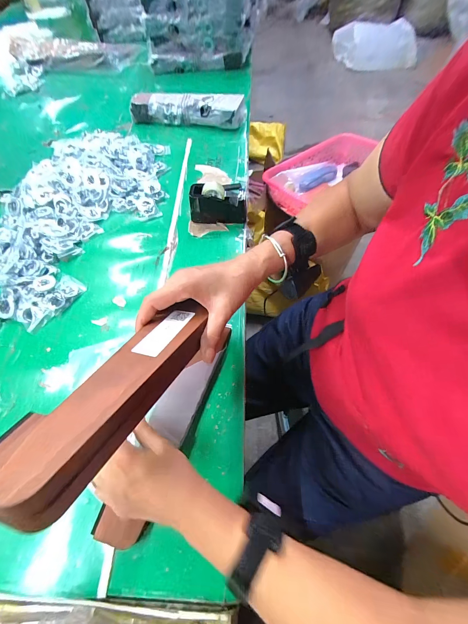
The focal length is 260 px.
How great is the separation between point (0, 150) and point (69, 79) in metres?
0.377

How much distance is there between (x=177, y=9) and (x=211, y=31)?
0.331 feet

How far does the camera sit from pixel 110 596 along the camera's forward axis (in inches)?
11.57

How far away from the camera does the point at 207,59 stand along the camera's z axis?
32.00 inches

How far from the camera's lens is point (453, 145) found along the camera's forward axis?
0.576ft

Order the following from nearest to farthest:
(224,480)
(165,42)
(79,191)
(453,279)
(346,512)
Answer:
(453,279)
(224,480)
(346,512)
(79,191)
(165,42)

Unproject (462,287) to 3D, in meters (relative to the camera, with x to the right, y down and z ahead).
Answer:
(0.153, -0.017, 0.175)

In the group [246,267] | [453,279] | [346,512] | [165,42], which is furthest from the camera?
[165,42]

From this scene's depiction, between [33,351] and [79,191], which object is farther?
[79,191]

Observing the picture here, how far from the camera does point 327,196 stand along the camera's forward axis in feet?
1.198

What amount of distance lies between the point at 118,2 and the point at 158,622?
1.496 meters

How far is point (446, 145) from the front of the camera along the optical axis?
0.589 feet

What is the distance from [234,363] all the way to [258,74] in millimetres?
2437

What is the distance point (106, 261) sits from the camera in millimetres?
518

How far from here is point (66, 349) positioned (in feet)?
1.400

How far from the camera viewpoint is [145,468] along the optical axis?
0.269m

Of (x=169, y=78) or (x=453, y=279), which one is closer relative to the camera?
(x=453, y=279)

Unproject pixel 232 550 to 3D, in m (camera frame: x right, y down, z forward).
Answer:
(-0.001, 0.210, 0.230)

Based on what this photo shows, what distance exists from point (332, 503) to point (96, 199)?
2.358 ft

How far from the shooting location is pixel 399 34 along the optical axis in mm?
1705

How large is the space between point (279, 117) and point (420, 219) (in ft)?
5.940

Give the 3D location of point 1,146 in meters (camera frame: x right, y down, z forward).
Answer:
(-0.625, -0.445, 0.700)

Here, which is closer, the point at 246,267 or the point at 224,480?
the point at 246,267
